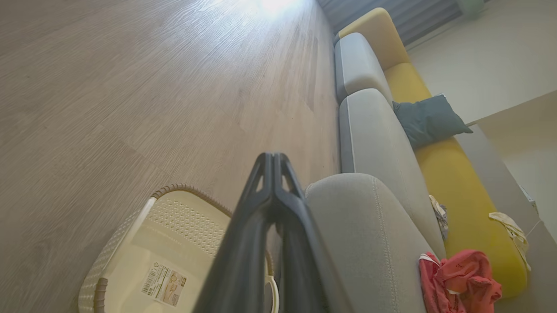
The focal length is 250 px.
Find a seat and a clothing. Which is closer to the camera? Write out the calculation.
Seat: at (376, 243), depth ≈ 56.7 cm
Clothing: at (457, 283), depth ≈ 50.7 cm
Comparison: 50.7 < 56.7
Closer to the camera: clothing
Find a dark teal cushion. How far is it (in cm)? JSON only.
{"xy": [427, 119], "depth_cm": 180.5}
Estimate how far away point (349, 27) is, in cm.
273.5
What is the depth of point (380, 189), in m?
0.691
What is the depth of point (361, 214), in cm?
63.5
